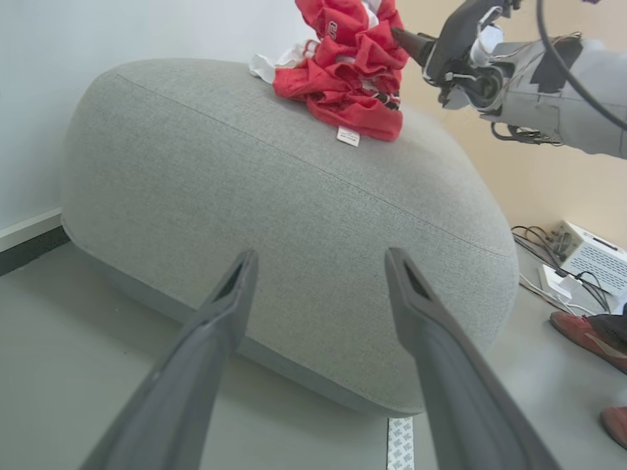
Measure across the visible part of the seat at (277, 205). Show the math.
Physical size ≈ 51.3 cm
Edges: (78, 104), (505, 322)
Size in the image = sqrt((505 - 78)^2 + (322 - 104)^2) = 479 px
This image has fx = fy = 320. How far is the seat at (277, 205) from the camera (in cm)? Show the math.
Distance = focal length * physical size / size in the image = 320 * 51.3 / 479 = 34.3 cm
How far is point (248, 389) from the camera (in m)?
0.436
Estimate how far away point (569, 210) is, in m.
1.338
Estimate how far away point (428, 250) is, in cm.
31.2
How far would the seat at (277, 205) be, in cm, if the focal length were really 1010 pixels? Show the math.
Distance = focal length * physical size / size in the image = 1010 * 51.3 / 479 = 108.2 cm
